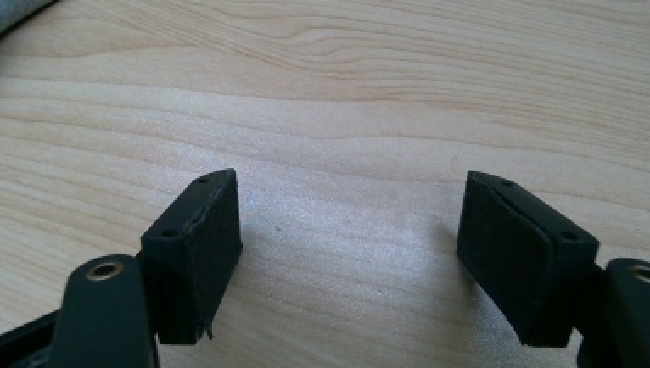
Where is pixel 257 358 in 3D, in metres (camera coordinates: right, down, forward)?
(-0.017, 0.044, 0.093)

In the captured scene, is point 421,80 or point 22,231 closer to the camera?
point 22,231

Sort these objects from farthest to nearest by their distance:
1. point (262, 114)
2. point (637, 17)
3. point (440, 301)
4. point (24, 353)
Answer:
point (637, 17) → point (262, 114) → point (440, 301) → point (24, 353)

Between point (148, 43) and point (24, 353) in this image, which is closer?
point (24, 353)

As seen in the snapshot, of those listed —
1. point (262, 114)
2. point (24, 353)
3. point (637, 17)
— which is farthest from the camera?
point (637, 17)

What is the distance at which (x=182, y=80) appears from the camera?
0.136 m

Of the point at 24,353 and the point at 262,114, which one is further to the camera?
the point at 262,114

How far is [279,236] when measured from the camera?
108 mm

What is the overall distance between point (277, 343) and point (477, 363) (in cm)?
5.1

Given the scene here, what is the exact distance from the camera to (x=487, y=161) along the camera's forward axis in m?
0.122

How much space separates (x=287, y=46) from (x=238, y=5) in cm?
3.3

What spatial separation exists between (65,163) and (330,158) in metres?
0.087

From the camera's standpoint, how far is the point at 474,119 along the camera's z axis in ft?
0.429

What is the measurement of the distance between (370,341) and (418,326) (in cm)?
1.3

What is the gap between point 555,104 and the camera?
13.5 centimetres

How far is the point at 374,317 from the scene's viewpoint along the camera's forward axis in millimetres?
98

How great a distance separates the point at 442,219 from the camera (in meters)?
0.112

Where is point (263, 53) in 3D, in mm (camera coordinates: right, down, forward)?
(-24, -51, 144)

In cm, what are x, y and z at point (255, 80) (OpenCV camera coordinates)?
(-2.6, -3.9, 13.7)

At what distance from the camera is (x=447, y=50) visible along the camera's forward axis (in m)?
0.147

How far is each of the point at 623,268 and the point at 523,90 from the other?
0.308 ft

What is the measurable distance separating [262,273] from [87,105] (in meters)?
0.090

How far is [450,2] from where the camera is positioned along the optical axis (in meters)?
0.161
